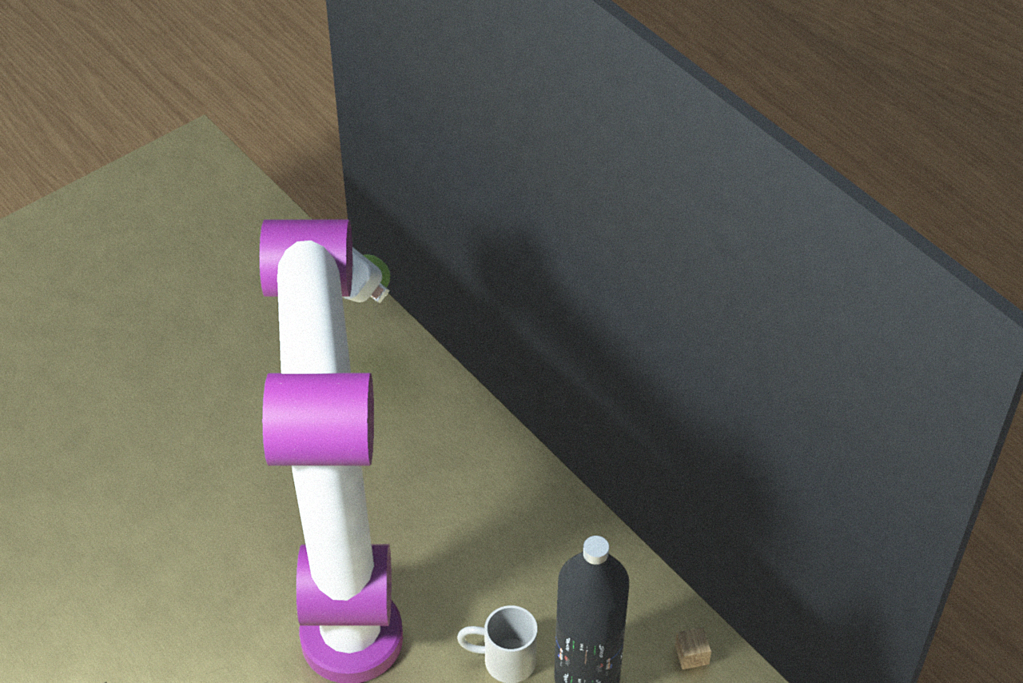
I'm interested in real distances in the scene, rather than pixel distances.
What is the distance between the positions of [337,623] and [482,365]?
3.737ft

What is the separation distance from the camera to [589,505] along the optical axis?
8.249 feet

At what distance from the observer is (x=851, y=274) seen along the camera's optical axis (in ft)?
7.350

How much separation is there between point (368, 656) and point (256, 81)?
243.5 centimetres

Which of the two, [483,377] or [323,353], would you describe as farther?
[483,377]

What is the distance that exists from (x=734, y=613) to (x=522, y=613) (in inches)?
30.75

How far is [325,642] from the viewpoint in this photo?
2.329 metres

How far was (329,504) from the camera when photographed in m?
2.030

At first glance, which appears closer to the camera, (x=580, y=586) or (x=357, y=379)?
(x=357, y=379)

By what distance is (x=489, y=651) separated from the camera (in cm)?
229.6

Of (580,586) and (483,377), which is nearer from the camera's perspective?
(580,586)

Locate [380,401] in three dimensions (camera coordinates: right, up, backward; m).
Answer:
(-0.196, -0.090, -2.633)

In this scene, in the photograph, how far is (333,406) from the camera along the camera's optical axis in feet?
6.272

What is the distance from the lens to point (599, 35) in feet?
7.978

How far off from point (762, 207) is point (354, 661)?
804 millimetres

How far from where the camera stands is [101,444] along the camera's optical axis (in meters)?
2.581

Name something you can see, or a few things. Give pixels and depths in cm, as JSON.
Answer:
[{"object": "block", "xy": [693, 648], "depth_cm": 232.3}, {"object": "mug", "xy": [506, 643], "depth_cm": 236.5}]

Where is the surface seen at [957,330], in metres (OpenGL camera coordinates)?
(0.539, 0.013, -2.124)
